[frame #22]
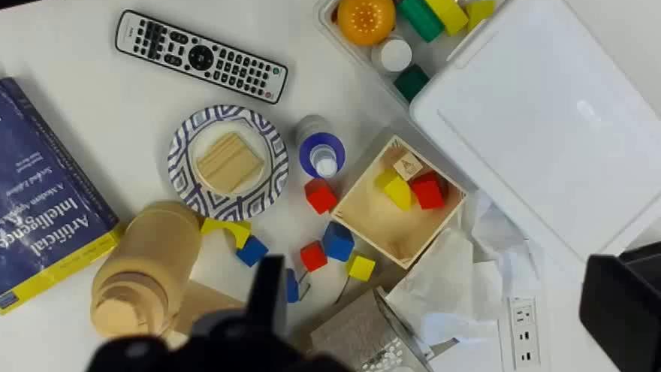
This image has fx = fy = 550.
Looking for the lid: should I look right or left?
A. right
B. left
A
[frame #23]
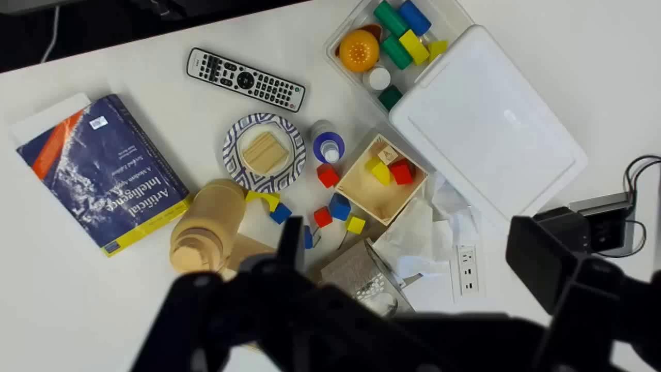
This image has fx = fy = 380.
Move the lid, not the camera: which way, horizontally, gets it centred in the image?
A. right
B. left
B
